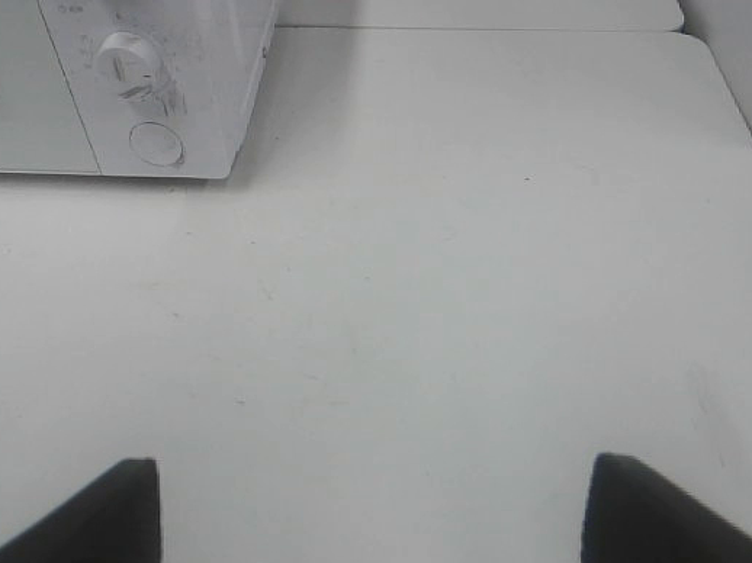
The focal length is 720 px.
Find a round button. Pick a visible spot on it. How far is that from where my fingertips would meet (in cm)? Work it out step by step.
Where the fingertips would meet: at (374, 507), depth ≈ 12.0 cm
Round button: at (156, 141), depth ≈ 49.9 cm
Forward = object depth − fingertip depth = 49.9 − 12.0 = 37.9 cm
Right of the fingertips ≈ -14.9 cm
Down from the fingertips ≈ -15.3 cm
Total distance = √(forward² + right² + down²) = √(37.9² + (-14.9)² + (-15.3)²) = 43.5 cm
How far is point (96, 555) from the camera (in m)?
0.093
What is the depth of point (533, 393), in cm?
41.8
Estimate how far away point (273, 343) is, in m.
0.445
